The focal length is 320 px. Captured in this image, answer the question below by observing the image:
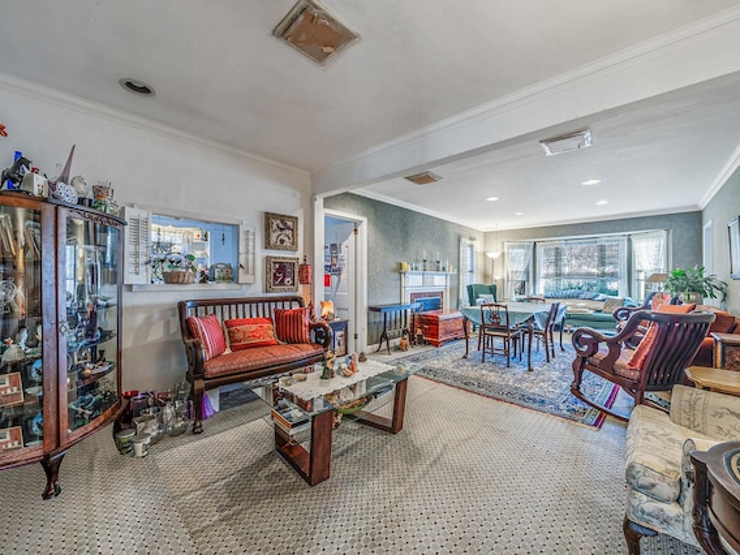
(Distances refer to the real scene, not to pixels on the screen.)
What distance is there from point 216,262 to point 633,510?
4.06 m

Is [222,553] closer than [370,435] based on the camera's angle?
Yes

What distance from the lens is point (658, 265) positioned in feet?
20.3

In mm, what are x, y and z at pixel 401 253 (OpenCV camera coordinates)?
(595, -440, 5781)

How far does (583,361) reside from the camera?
2.85 metres

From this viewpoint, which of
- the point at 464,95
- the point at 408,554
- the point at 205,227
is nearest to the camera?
the point at 408,554

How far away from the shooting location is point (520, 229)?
793cm

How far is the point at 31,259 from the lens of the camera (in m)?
1.95

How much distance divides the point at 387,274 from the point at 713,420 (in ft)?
14.1

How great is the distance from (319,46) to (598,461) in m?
3.15

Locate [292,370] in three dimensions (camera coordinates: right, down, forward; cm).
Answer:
(-72, 87, 300)

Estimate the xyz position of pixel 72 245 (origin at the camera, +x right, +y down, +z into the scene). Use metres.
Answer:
(-1.89, -0.20, 2.08)

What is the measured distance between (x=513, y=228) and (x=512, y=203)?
2632 mm

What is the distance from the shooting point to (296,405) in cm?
207

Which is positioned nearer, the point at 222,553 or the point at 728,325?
the point at 222,553

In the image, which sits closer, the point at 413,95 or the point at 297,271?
the point at 413,95

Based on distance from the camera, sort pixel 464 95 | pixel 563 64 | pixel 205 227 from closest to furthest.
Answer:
pixel 563 64 → pixel 464 95 → pixel 205 227

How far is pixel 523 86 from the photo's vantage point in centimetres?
223

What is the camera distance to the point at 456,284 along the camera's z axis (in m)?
7.30

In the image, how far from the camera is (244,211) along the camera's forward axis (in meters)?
3.59

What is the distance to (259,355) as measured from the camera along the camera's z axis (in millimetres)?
2883

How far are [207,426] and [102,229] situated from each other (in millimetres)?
1693

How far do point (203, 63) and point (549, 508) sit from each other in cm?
332
